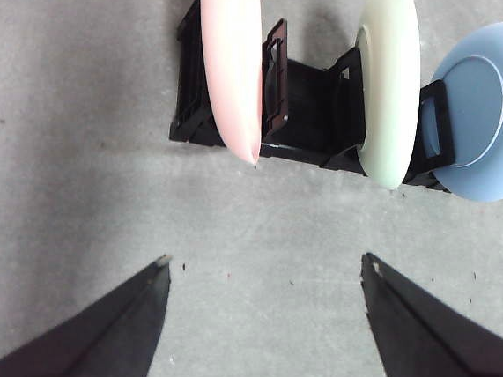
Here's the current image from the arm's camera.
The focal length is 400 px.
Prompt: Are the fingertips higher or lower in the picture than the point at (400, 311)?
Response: Higher.

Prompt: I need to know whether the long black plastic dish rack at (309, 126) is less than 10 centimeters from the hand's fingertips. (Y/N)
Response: N.

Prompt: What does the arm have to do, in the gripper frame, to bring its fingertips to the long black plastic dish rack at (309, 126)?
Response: Right: 4.7 centimeters / down: 3.8 centimeters / forward: 33.2 centimeters.

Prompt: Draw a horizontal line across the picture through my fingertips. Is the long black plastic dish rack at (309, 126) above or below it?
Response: Above.

